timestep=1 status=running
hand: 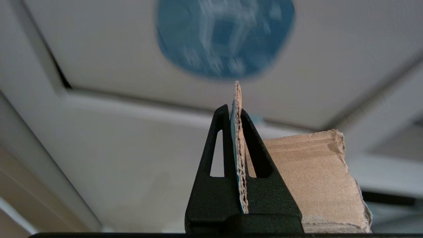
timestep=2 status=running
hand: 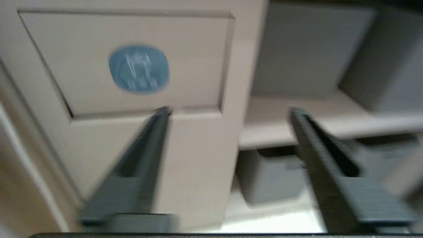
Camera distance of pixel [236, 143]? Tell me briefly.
Pixel [236, 143] sits about 0.550 meters away.
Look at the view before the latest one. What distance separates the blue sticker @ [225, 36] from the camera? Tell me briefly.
Looks like 0.159 meters.
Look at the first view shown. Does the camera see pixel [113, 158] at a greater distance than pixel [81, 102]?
Yes
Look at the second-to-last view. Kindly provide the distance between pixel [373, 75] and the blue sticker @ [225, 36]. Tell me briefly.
Best guess: 0.137 meters.
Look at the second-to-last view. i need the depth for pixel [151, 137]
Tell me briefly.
Its depth is about 0.241 meters.
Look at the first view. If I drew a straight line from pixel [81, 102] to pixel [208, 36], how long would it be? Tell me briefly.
Approximately 0.137 meters.
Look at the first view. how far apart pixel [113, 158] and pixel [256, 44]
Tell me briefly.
Just about 0.221 meters.
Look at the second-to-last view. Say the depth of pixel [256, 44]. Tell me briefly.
Pixel [256, 44] sits about 0.165 meters away.
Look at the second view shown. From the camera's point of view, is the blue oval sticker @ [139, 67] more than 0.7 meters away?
No
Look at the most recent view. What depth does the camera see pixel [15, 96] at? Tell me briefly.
Its depth is about 0.337 meters.
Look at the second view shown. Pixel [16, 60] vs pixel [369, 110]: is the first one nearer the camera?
Yes
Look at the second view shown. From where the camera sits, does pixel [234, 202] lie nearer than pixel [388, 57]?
No
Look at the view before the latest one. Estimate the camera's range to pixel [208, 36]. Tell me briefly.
Close to 0.159 meters.
